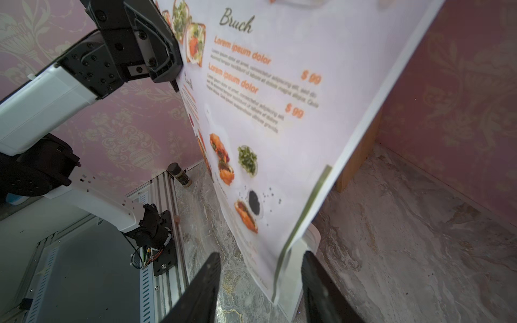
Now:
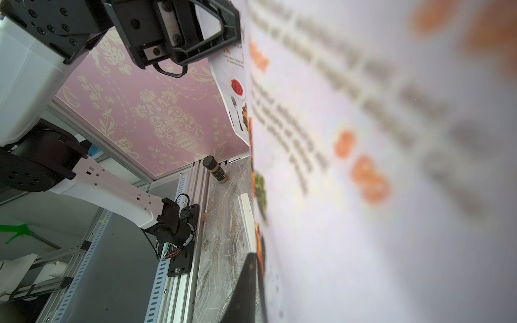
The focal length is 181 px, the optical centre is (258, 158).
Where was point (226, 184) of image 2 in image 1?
[191, 186]
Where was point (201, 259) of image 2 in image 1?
[185, 249]
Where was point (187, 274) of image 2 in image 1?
[174, 266]
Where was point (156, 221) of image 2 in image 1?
[138, 225]
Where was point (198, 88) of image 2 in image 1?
[153, 107]
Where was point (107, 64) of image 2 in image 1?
hidden
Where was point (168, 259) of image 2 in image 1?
[150, 264]
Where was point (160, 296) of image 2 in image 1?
[152, 294]
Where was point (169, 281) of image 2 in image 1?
[157, 280]
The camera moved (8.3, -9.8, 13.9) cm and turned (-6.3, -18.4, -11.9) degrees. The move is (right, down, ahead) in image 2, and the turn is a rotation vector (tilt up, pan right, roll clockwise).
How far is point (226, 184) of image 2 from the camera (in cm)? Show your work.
Match in image 1: (191, 186)
Lens distortion: small
Corrected for the turn = (191, 186) rotated by (6.3, 18.4, 11.9) degrees = (250, 157)
Shift in y = 157 - 184 = -27 px
Pixels from centre = 157 - 158 = -1 px
Depth = (focal length × move down - pixels from centre × move ahead) / shift = (181 × (-9.8) - (-1) × 13.9) / (-27) = (-1773.8 - (-13.9)) / (-27) = -1759.9 / (-27) = 65.2 cm
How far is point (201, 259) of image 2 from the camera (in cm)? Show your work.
Match in image 1: (185, 249)
Lens distortion: small, but non-square pixels can throw off triangulation
Estimated depth ≈ 50.7 cm
